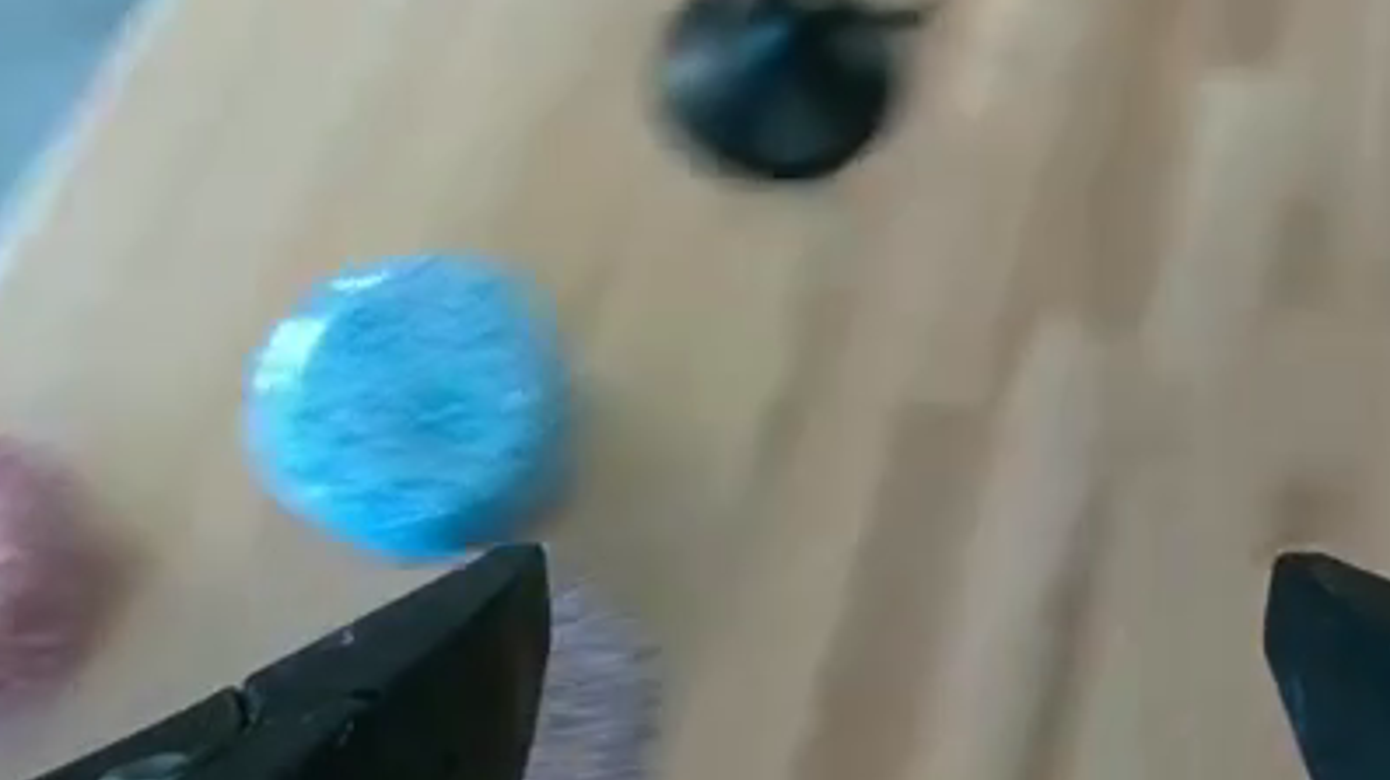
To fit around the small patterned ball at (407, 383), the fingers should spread 6.4 centimeters.
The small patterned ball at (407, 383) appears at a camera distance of 22.8 centimeters.
